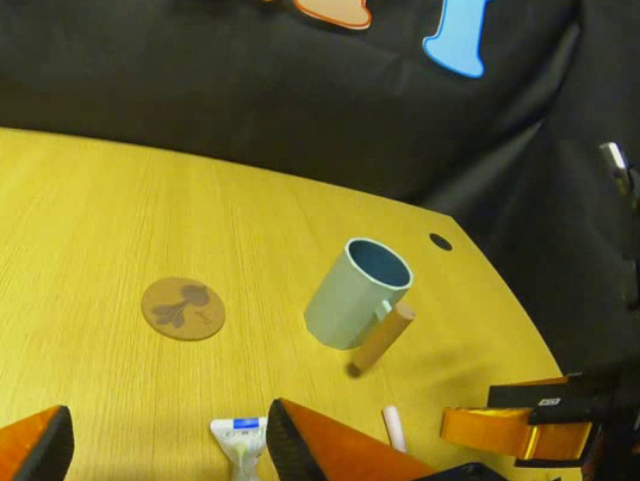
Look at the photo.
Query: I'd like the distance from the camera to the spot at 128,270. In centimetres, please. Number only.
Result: 35
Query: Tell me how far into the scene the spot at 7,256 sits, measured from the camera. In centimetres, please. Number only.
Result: 28
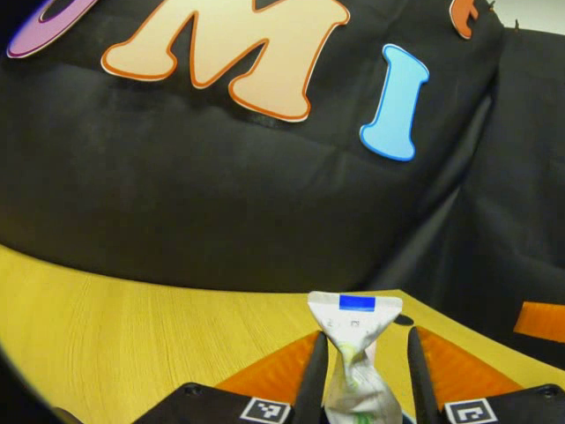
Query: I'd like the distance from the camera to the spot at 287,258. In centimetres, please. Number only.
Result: 51
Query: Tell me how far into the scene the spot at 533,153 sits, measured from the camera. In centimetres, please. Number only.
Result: 56
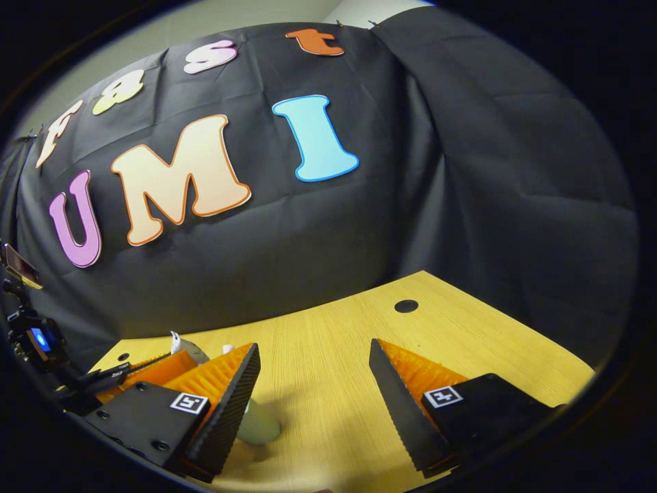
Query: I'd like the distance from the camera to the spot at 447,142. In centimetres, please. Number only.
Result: 51
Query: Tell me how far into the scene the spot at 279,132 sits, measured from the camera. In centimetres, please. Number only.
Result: 47
